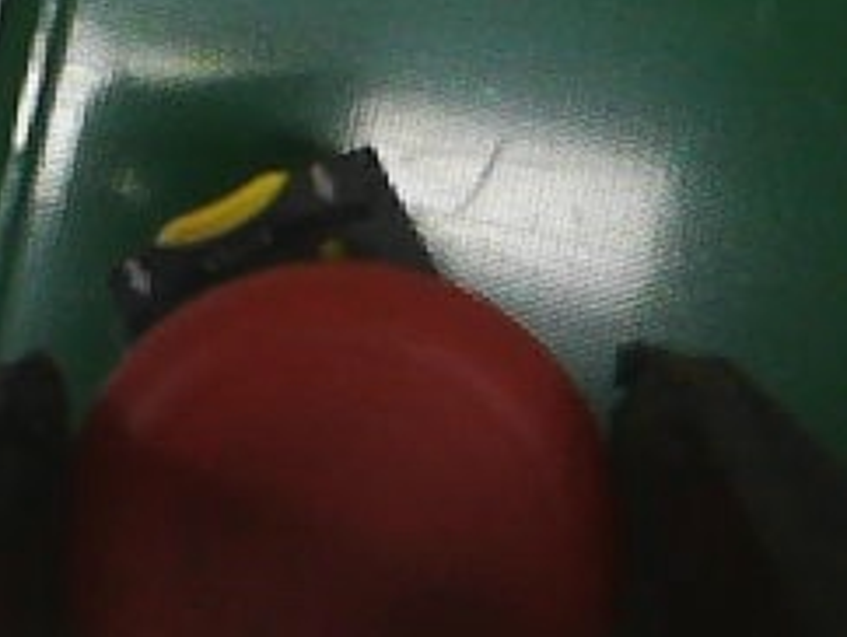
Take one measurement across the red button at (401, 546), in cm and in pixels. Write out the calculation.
Physical size: about 3.7 cm
Edge pixels: (75, 546), (610, 546)
Size in the image = 610 - 75 = 535 px
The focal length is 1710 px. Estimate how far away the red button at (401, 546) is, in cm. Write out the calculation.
Depth = focal length * physical size / size in the image = 1710 * 3.7 / 535 = 11.8 cm
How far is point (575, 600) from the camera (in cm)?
11.6
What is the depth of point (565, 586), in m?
0.116
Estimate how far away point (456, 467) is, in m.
0.116
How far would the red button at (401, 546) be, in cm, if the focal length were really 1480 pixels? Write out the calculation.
Depth = focal length * physical size / size in the image = 1480 * 3.7 / 535 = 10.2 cm
